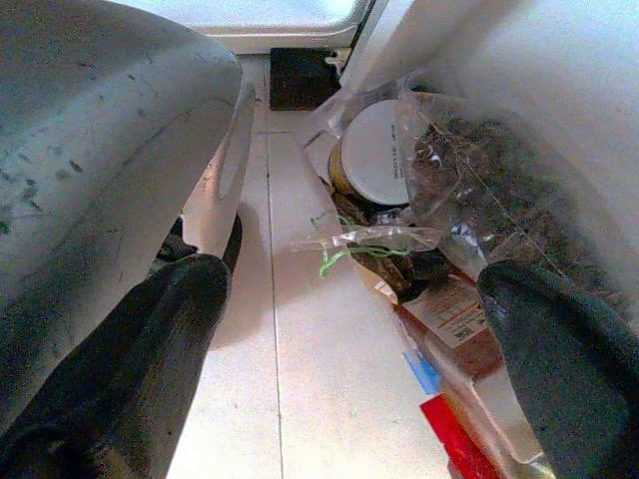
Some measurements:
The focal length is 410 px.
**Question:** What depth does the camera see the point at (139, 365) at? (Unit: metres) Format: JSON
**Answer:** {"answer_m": 0.061}

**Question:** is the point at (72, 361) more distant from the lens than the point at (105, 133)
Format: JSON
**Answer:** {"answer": false}

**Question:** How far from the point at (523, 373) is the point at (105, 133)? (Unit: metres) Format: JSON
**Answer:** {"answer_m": 0.115}

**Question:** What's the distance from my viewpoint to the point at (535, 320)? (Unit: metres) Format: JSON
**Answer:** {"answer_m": 0.080}

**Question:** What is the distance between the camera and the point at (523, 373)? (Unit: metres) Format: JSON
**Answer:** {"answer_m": 0.086}

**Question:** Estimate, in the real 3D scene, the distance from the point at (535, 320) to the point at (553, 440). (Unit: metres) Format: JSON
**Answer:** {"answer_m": 0.023}

